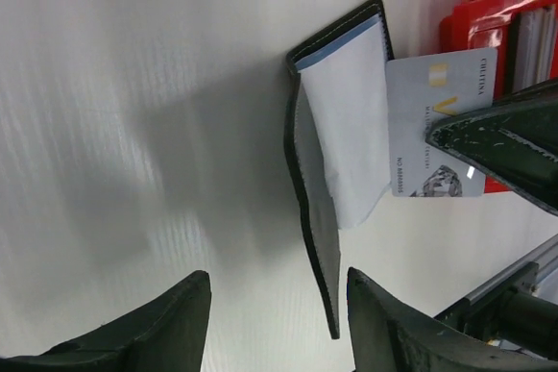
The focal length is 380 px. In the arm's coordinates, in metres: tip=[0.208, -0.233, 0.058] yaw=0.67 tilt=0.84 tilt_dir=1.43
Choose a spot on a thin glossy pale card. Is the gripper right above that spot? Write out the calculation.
Thin glossy pale card: pixel (413, 107)
Going straight down, the gripper lands at: (218, 247)
Error right in the picture ≈ 0.119 m
Error up in the picture ≈ 0.063 m
Picture right, in the arm's axes = (cos(yaw), sin(yaw)) = (cos(0.67), sin(0.67)) = (0.784, 0.621)
Picture up, in the arm's axes = (-sin(yaw), cos(yaw)) = (-0.621, 0.784)
Move = error right * picture right + error up * picture up = 0.119 * (0.784, 0.621) + 0.063 * (-0.621, 0.784) = (0.054, 0.123) m
Goal = tip + move = (0.208, -0.233) + (0.054, 0.123) = (0.262, -0.110) m
Distance to move = sqrt(0.054^2 + 0.123^2) = 0.134 m
Lined up (within 0.02 m)? 0.134 >= 0.02, so no
